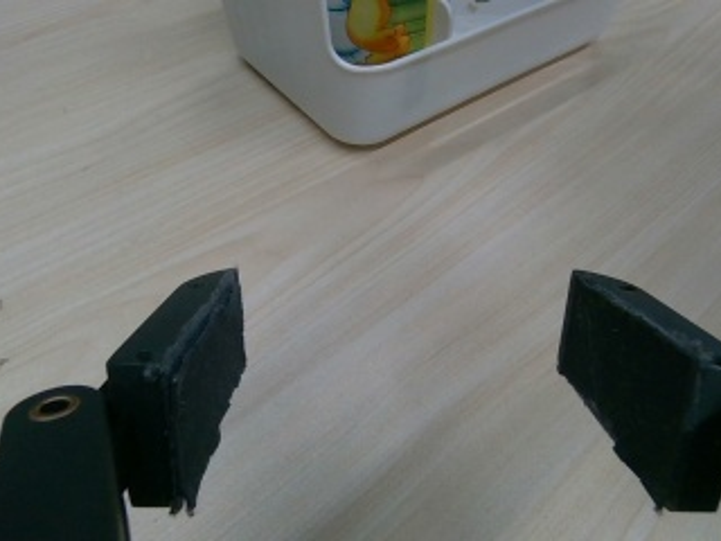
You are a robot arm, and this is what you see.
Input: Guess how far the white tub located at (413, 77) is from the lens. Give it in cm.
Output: Along the camera's viewing axis, the white tub located at (413, 77) is 22.4 cm out.
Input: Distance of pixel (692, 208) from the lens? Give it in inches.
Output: In camera coordinates, pixel (692, 208) has a depth of 9.3 in.
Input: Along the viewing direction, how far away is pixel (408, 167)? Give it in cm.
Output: The z-distance from the camera to pixel (408, 167) is 24.7 cm.
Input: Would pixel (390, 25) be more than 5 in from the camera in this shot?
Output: Yes
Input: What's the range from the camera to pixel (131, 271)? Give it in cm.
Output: Pixel (131, 271) sits 20.5 cm from the camera.
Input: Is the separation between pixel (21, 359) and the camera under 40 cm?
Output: Yes
